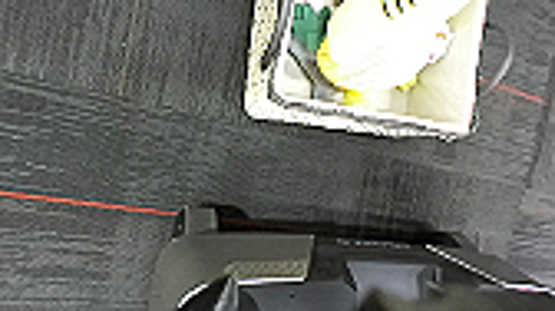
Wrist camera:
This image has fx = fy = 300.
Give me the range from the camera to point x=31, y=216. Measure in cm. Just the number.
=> 48.8
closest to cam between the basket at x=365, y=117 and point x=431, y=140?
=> basket at x=365, y=117
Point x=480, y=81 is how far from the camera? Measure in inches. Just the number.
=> 30.1
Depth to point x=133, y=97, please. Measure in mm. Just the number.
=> 517
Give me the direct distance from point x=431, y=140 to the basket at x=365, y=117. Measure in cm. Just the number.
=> 35.7
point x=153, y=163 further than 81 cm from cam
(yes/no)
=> no
